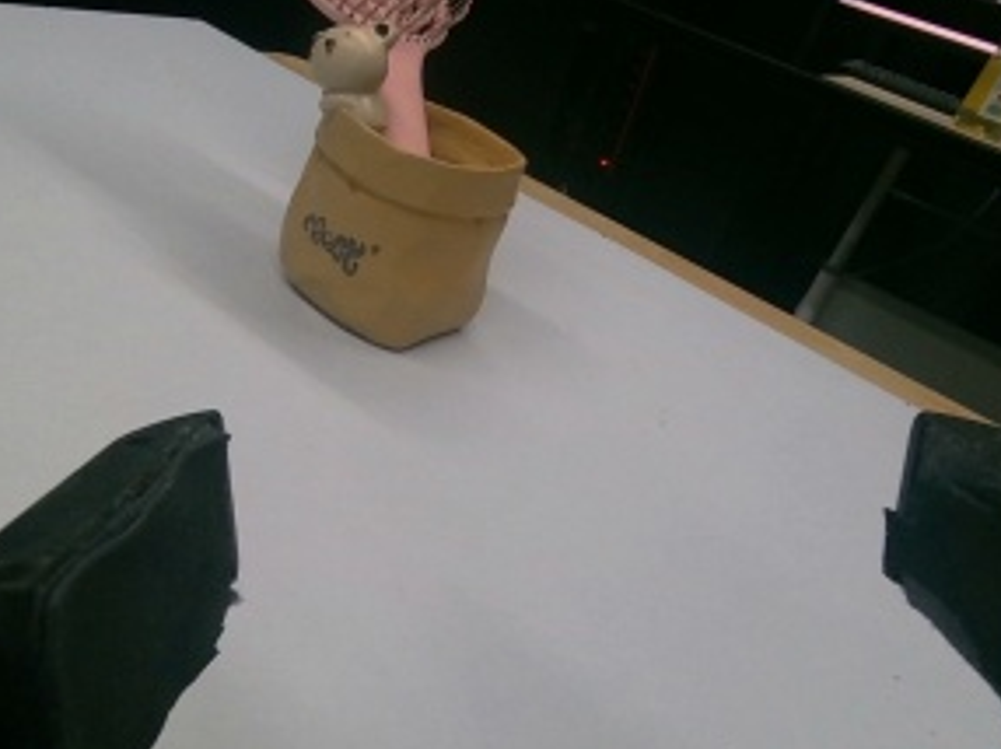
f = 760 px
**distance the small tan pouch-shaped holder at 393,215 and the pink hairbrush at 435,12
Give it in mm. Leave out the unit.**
98

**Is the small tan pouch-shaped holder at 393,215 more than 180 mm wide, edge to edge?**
Nope.

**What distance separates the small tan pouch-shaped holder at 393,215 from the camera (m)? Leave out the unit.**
0.266

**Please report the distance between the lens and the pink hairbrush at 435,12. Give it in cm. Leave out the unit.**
30.4

